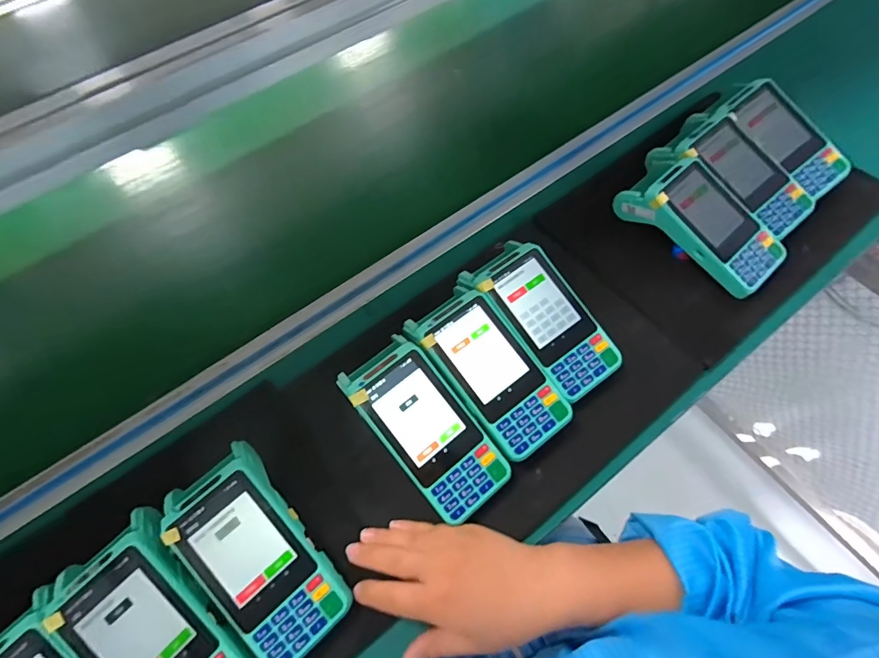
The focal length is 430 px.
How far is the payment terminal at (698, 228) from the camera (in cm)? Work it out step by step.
Endpoints: (651, 182), (758, 289)
True span ≈ 16.3 cm
Apparent span = √((758 − 651)² + (289 − 182)²) = 151 px
Depth = focal length × true span ÷ apparent span = 430 × 16.3 ÷ 151 = 46.4 cm
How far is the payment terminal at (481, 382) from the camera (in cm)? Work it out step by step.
Endpoints: (437, 307), (548, 440)
True span ≈ 16.1 cm
Apparent span = √((548 − 437)² + (440 − 307)²) = 173 px
Depth = focal length × true span ÷ apparent span = 430 × 16.1 ÷ 173 = 40.0 cm
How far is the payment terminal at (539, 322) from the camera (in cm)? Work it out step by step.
Endpoints: (492, 259), (605, 379)
True span ≈ 16.0 cm
Apparent span = √((605 − 492)² + (379 − 259)²) = 165 px
Depth = focal length × true span ÷ apparent span = 430 × 16.0 ÷ 165 = 41.7 cm
